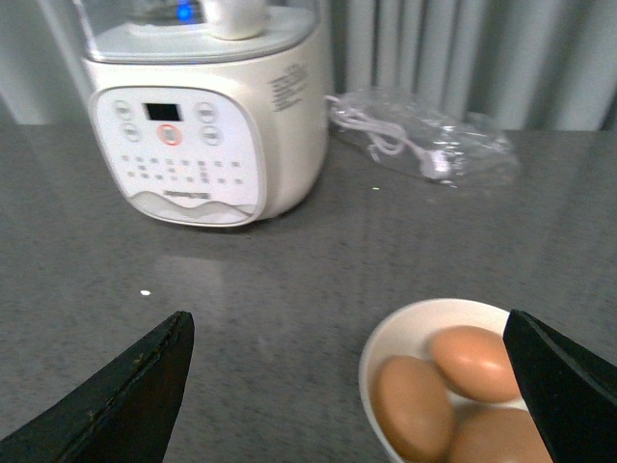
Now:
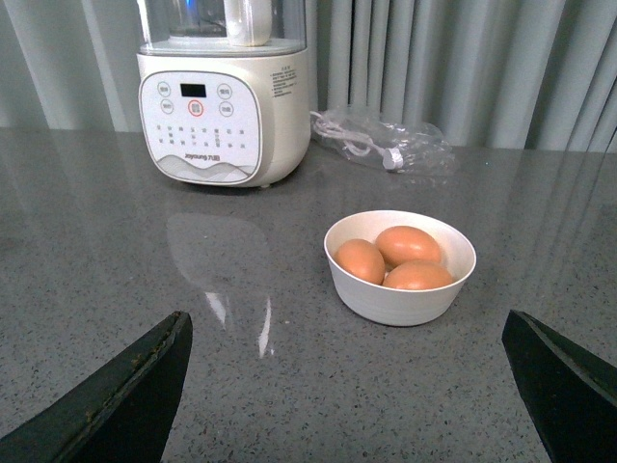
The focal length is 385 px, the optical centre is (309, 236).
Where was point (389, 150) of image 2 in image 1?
[430, 154]
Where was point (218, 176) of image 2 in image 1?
[210, 216]
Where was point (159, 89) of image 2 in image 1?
[117, 110]
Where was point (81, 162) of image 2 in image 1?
[49, 179]
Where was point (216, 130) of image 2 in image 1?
[200, 162]
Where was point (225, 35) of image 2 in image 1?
[202, 20]
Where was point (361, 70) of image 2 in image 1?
[389, 40]
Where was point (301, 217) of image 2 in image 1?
[321, 272]
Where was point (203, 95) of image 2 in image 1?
[178, 117]
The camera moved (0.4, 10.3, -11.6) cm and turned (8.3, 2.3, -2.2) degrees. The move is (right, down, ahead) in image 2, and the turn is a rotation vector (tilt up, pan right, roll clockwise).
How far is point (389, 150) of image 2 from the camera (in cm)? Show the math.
Match in image 1: (430, 154)
Lens distortion: small
Corrected for the turn = (430, 154) rotated by (-8.3, -2.3, 2.2) degrees = (413, 216)
Parallax in y = 216 - 150 = 66 px
Pixels from centre = 216 - 236 = -20 px
Depth = (focal length × move down - pixels from centre × move ahead) / parallax = (385 × 10.3 - (-20) × (-11.6)) / 66 = (3965.5 - 232) / 66 = 3733.5 / 66 = 56.6 cm
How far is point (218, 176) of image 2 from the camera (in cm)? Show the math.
Match in image 1: (210, 216)
Lens distortion: small
Corrected for the turn = (210, 216) rotated by (-8.3, -2.3, 2.2) degrees = (193, 268)
Parallax in y = 268 - 176 = 92 px
Pixels from centre = 268 - 236 = 32 px
Depth = (focal length × move down - pixels from centre × move ahead) / parallax = (385 × 10.3 - 32 × (-11.6)) / 92 = (3965.5 - (-371.2)) / 92 = 4336.7 / 92 = 47.1 cm
